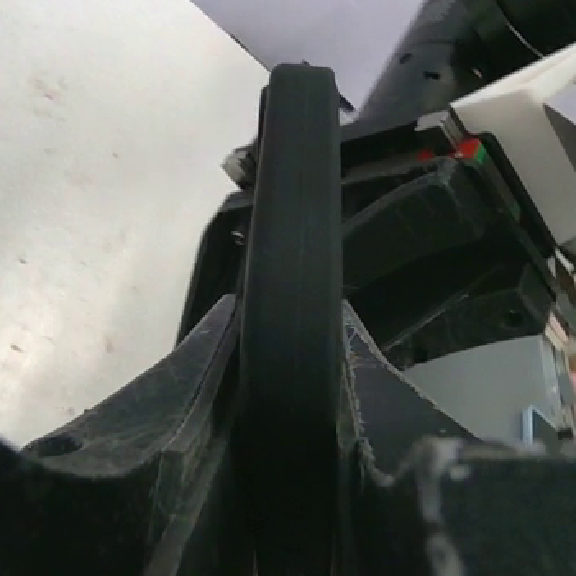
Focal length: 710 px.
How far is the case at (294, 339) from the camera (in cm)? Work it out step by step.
True size ~ 1.2 cm
Edge pixels: (240, 341), (342, 339)
Apparent size = sqrt((342 - 240)**2 + (341 - 339)**2) = 102 px
Depth = focal length * true size / apparent size = 710 * 1.2 / 102 = 8.4 cm
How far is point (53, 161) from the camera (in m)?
0.522
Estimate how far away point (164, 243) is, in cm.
56.8
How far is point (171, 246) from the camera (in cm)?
57.1
